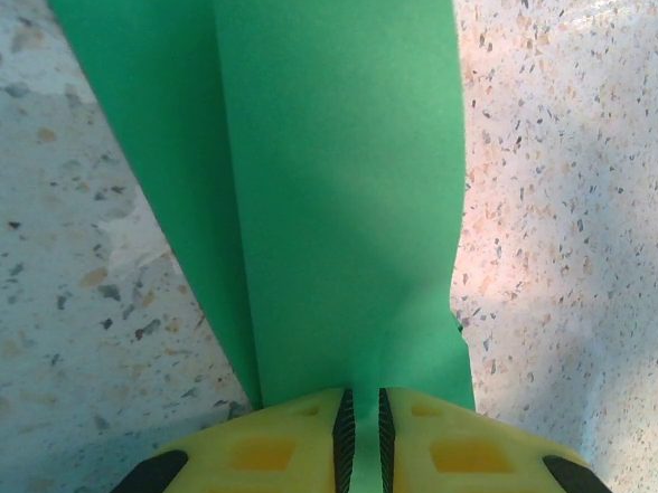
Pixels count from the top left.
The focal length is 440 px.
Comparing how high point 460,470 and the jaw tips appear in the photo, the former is lower.
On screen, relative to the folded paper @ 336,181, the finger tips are lower.
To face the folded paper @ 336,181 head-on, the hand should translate 0.6 centimeters to the left and 4.6 centimeters up.
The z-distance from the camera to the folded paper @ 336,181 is 8.3 centimeters.
